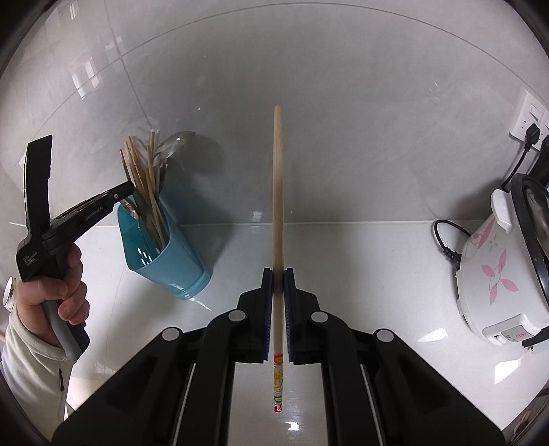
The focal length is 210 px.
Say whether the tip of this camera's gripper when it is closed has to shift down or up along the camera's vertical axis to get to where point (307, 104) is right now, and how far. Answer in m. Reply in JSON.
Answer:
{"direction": "up", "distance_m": 0.162}

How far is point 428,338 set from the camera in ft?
0.776

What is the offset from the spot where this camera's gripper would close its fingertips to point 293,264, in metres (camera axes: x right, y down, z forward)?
(0.021, 0.031, 0.213)

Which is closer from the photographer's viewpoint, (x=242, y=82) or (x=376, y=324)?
(x=242, y=82)

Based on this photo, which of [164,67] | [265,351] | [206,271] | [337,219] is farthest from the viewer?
[337,219]

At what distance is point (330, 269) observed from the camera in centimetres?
33.0

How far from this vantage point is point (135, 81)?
0.159 m

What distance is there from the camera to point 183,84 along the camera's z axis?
17.4 cm

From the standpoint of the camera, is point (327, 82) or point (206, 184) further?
point (206, 184)

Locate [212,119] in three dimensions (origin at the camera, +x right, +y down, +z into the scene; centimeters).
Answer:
(-7.7, -12.0, 21.5)

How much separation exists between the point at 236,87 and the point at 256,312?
20.6 cm

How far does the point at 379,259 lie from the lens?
0.328m

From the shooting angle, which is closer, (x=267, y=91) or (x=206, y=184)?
(x=267, y=91)

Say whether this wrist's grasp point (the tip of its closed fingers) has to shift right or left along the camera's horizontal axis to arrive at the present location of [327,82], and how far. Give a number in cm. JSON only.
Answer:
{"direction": "right", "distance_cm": 4.6}

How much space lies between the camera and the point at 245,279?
1.103 feet

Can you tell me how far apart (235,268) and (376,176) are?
26.7cm

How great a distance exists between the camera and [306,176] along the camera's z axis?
0.287m

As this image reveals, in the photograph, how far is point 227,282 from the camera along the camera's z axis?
336 millimetres

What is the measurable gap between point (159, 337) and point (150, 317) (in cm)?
33.2

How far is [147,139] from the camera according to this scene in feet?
0.763

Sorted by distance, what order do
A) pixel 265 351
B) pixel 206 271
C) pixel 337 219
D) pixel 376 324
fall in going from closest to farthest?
pixel 265 351, pixel 376 324, pixel 206 271, pixel 337 219

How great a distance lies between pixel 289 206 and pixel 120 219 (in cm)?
28.4

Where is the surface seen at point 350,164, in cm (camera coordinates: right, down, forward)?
(9.4, -7.7, 26.2)

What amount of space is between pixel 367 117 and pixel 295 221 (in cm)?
22.2

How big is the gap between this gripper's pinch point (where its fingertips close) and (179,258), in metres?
0.183

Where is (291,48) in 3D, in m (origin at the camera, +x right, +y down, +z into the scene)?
(0.011, -0.160, 0.145)

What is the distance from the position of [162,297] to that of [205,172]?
238mm
